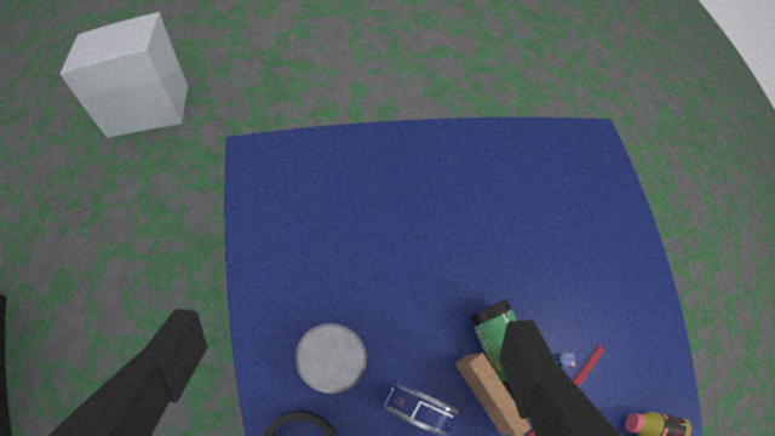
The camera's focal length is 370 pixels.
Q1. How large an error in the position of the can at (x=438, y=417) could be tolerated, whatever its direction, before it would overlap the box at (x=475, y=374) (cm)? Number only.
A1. 4

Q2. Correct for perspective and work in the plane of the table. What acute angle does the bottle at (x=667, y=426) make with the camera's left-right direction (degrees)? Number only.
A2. 21

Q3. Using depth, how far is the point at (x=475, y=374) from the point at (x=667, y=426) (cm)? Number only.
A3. 37

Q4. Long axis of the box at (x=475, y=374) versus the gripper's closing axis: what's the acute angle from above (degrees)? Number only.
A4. 57

